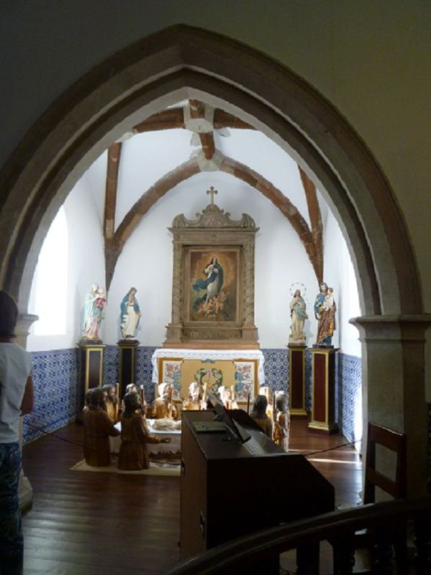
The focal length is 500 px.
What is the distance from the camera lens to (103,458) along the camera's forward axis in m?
5.99

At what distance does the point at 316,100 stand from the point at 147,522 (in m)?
3.69

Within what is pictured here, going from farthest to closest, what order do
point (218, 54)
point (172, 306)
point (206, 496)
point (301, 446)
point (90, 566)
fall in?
point (172, 306) → point (301, 446) → point (218, 54) → point (90, 566) → point (206, 496)

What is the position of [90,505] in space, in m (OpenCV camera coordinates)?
(-1.15, 2.00, 4.58)

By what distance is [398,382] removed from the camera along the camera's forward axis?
3590 millimetres

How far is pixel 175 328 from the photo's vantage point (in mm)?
10672

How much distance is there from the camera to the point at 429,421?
356 centimetres

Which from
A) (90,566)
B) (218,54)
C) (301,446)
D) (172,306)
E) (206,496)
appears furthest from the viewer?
(172,306)

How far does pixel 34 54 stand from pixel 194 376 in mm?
6890

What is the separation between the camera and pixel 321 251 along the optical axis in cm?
1049

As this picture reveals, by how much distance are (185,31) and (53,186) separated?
5.50 feet

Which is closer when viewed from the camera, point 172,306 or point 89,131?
point 89,131

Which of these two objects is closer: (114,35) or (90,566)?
(90,566)

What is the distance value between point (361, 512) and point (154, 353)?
8.71m

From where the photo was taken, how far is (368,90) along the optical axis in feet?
12.6

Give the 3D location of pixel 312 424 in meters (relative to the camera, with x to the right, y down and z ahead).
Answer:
(1.69, 2.38, 8.68)

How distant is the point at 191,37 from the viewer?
3982mm

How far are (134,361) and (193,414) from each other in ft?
23.5

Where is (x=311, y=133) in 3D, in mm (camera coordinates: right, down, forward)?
(764, -1223, 3957)

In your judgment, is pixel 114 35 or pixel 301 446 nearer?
pixel 114 35

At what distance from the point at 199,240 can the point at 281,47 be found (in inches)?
280

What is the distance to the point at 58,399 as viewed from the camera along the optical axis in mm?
8586

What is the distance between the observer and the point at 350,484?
17.8 ft
